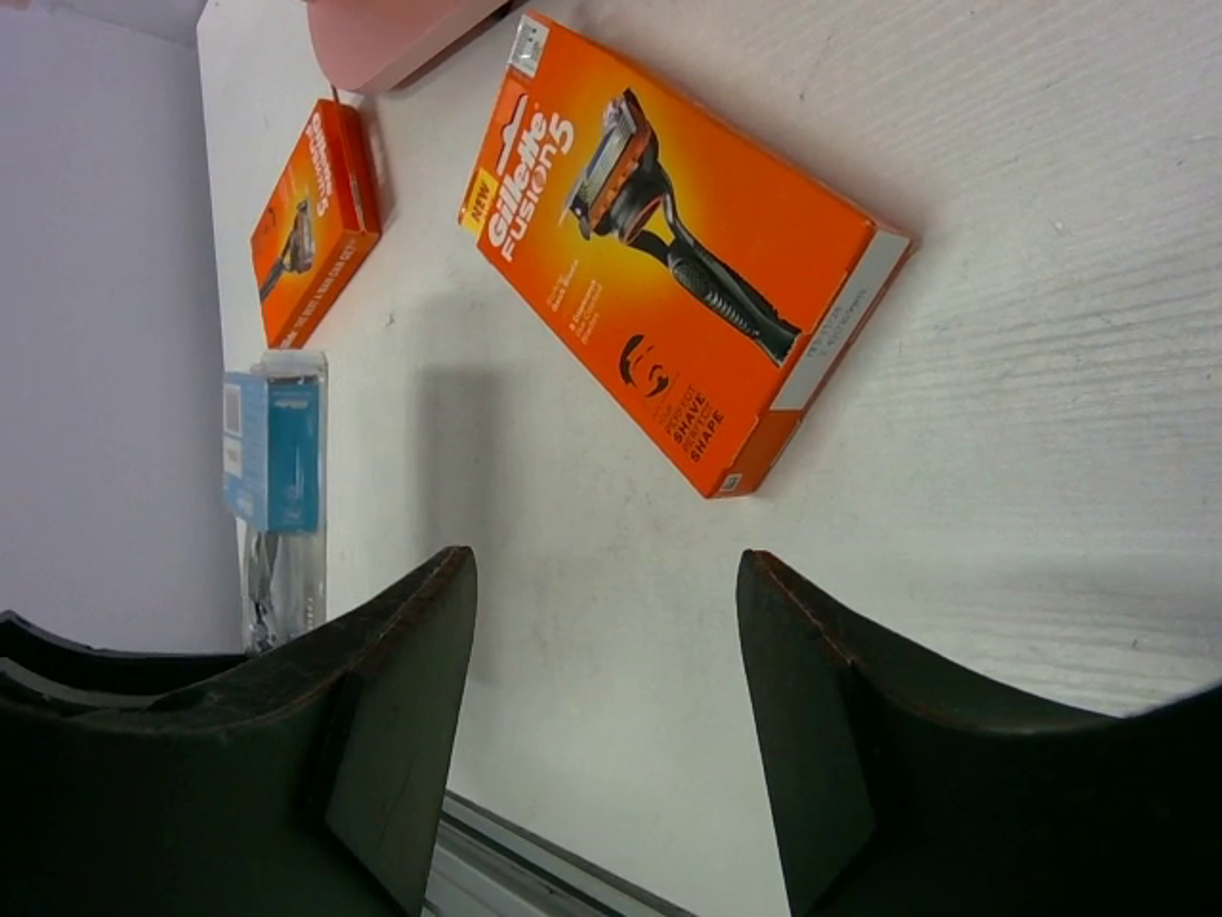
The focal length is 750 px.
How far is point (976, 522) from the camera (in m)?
0.203
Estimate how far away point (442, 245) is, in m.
0.419
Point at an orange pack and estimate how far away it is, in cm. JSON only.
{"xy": [711, 281], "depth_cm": 23.9}
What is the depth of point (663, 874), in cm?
30.5
